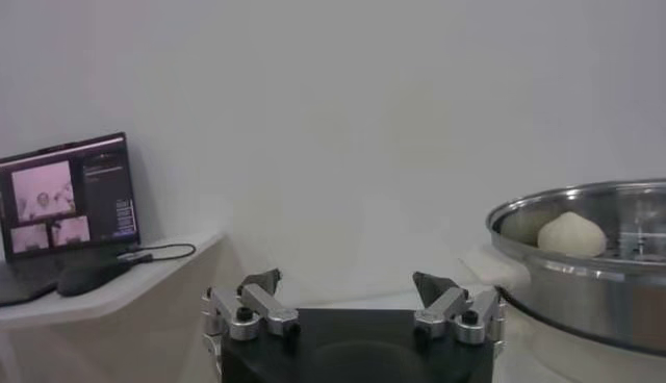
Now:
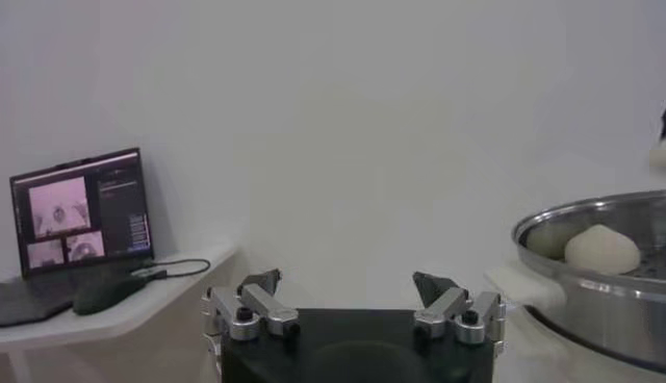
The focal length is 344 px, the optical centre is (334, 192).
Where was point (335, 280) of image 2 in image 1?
[320, 266]
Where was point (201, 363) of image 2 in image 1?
[189, 344]
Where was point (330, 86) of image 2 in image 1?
[317, 75]
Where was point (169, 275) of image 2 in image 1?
[154, 259]
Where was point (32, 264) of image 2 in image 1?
[16, 248]
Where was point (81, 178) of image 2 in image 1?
[66, 162]
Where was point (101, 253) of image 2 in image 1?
[86, 238]
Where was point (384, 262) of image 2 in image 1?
[368, 249]
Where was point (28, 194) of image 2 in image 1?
[11, 178]
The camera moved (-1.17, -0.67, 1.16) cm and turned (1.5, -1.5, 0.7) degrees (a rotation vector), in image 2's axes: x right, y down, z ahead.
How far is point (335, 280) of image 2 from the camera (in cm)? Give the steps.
Same point in image 1: (320, 266)
Lens distortion: small
Corrected for the turn = (320, 266) rotated by (-1.5, 1.5, -0.7) degrees = (330, 276)
Shift in x = 330 - 335 = -5 px, too small to triangulate
Estimated depth ~ 73.4 cm
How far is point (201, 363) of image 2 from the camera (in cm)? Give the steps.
Same point in image 1: (189, 344)
Lens distortion: small
Corrected for the turn = (189, 344) rotated by (-1.5, 1.5, -0.7) degrees = (200, 355)
Shift in y = 355 - 363 = -8 px, too small to triangulate
Estimated depth ~ 81.5 cm
